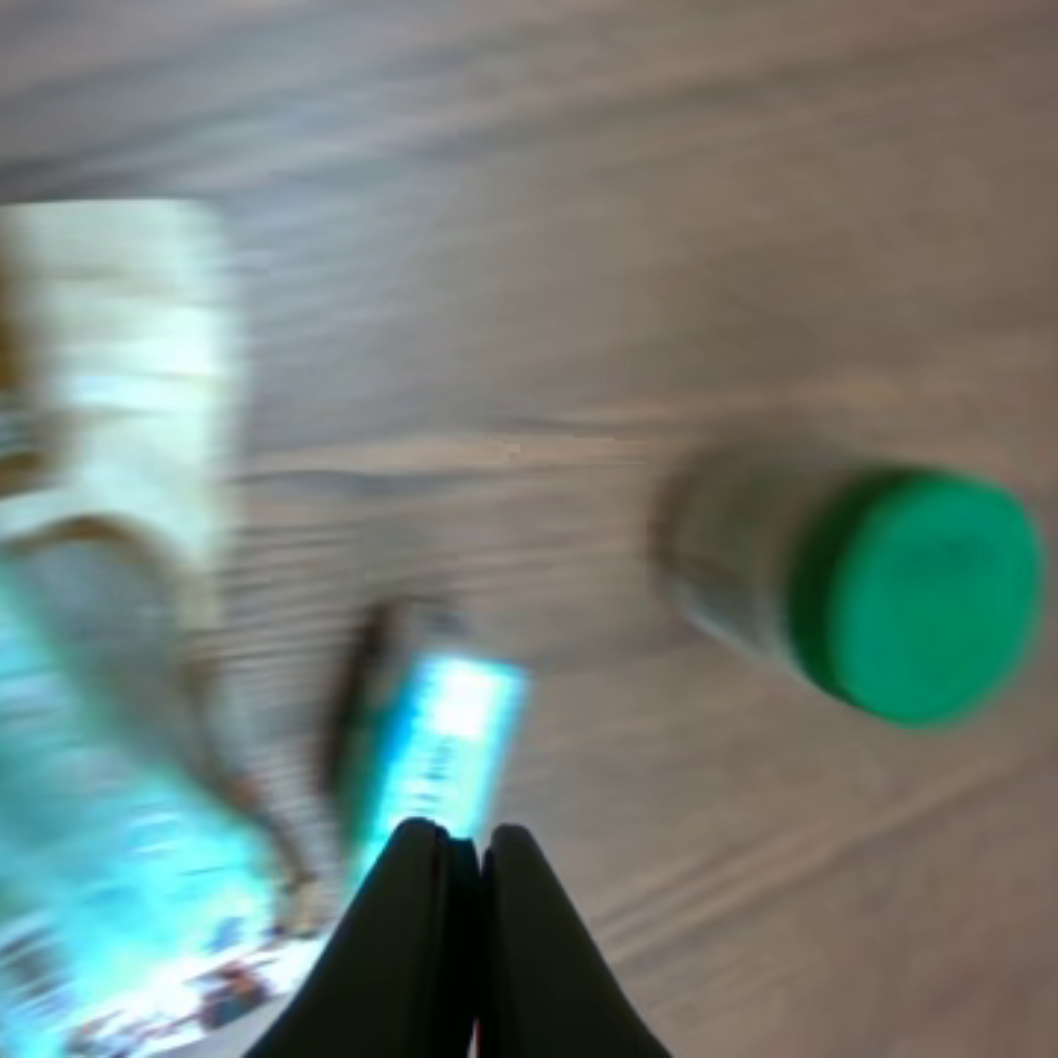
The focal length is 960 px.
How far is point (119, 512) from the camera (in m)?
0.21
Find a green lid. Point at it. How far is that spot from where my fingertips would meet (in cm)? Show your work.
Where the fingertips would meet: pixel (452, 869), depth ≈ 9.5 cm
Green lid: pixel (912, 601), depth ≈ 23.2 cm
Forward = object depth - fingertip depth = 23.2 - 9.5 = 13.7 cm
Right of the fingertips ≈ 11.1 cm
Down from the fingertips ≈ -1.7 cm
Distance = √(forward² + right² + down²) = √(13.7² + 11.1² + (-1.7)²) = 17.7 cm
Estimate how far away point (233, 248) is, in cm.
24.2
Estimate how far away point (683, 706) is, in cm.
32.0
